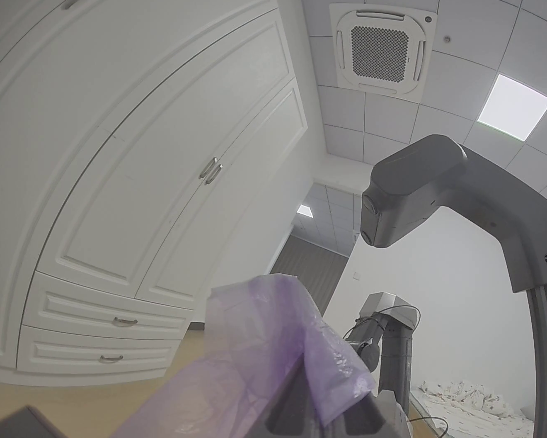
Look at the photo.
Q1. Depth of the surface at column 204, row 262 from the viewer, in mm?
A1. Approximately 1069 millimetres.

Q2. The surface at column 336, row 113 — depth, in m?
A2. Approximately 2.573 metres.

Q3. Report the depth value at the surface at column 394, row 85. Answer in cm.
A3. Approximately 171.7 centimetres.

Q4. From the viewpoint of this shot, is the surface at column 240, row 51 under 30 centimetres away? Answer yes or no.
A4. No.

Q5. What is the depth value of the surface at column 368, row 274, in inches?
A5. Approximately 90.6 inches.

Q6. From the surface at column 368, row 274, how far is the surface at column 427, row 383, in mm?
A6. Approximately 1407 millimetres.

